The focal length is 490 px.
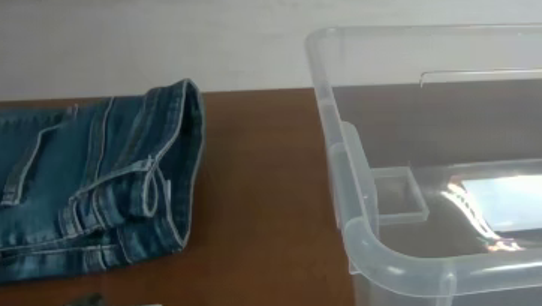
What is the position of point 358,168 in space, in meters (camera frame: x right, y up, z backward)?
(0.039, -0.007, -0.212)

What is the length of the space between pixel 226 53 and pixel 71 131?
9.43 inches

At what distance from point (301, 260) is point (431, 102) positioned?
0.179m

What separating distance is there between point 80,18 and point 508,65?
47.8cm

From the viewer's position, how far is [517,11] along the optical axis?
0.587 meters

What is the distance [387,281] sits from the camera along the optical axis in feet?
0.499

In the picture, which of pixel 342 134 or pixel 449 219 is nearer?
pixel 342 134

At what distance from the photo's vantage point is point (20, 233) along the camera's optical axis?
35.5cm

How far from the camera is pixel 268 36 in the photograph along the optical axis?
0.610 m

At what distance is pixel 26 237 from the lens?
35.4 centimetres

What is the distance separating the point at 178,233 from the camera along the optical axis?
0.370 m

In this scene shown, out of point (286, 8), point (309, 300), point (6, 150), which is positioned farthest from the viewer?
point (286, 8)

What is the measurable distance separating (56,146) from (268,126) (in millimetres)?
213

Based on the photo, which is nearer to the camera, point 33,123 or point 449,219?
point 449,219

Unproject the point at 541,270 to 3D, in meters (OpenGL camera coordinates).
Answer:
(0.090, -0.039, -0.150)

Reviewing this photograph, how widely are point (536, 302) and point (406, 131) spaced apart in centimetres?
27.2

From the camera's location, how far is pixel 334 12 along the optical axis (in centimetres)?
59.3

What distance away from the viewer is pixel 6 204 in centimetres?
37.3

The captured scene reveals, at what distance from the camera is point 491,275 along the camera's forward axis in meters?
0.149

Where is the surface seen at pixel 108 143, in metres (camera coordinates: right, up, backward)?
(-0.128, 0.008, -0.418)

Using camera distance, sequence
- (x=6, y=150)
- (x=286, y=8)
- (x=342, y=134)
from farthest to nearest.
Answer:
(x=286, y=8), (x=6, y=150), (x=342, y=134)

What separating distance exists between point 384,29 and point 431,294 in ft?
0.888

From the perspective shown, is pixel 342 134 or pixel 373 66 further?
pixel 373 66
